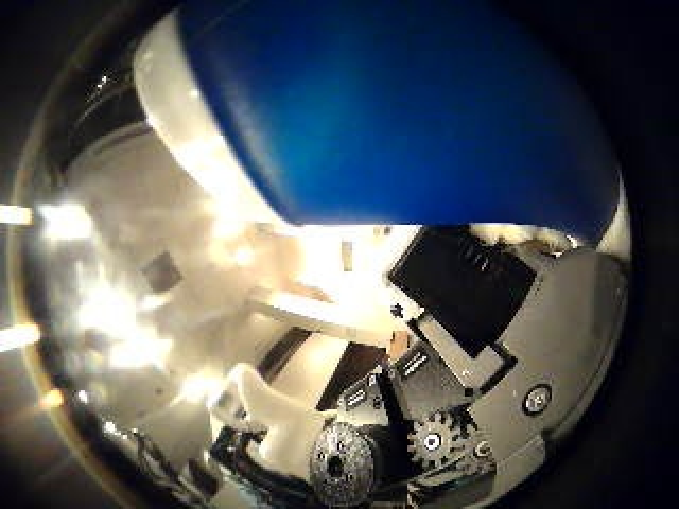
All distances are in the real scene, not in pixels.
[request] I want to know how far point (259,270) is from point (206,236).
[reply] The distance is about 129.0 cm.
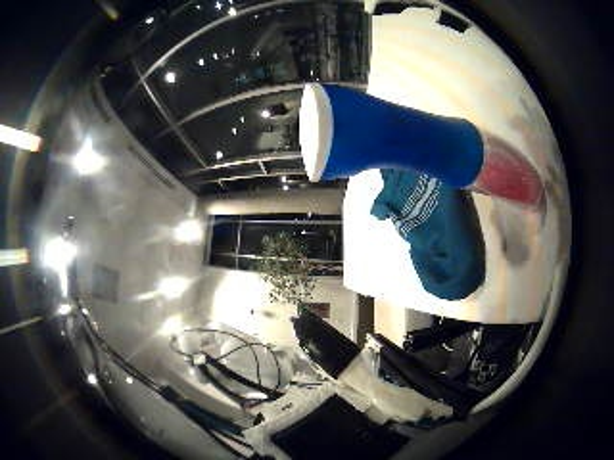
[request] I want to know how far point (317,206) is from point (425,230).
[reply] The distance is about 259.8 cm.
